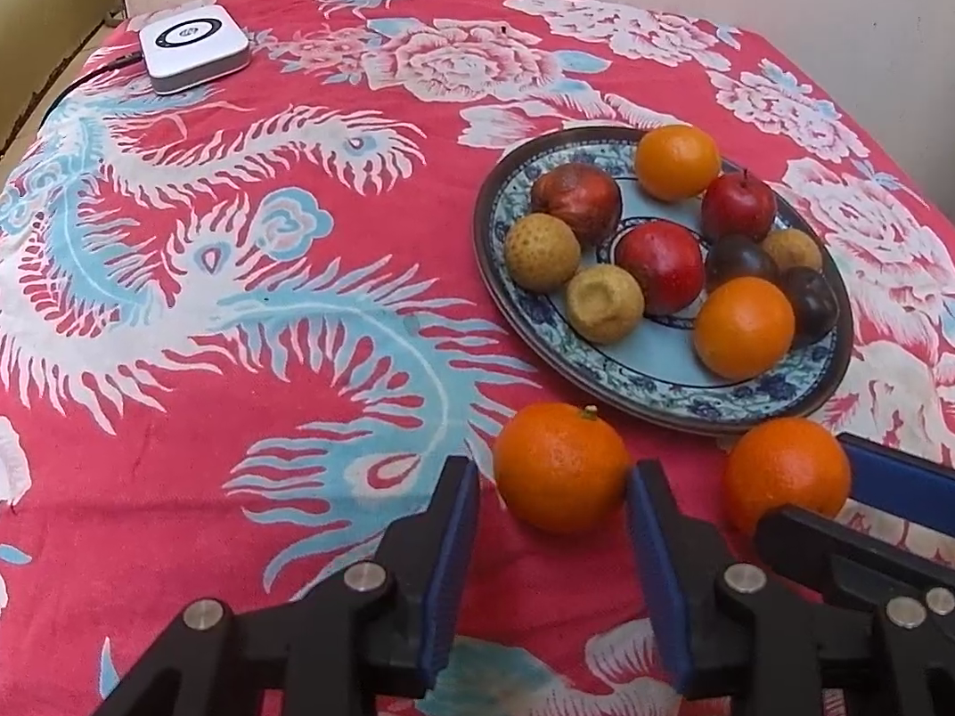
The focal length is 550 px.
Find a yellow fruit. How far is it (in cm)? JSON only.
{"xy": [539, 249], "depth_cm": 16.1}
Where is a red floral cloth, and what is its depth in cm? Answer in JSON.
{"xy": [248, 341], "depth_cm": 15.0}
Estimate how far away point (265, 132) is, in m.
0.210
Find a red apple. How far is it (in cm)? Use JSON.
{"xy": [658, 253], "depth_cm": 16.7}
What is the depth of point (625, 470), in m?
0.123
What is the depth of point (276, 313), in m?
0.158
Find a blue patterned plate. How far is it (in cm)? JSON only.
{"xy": [653, 378], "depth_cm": 16.9}
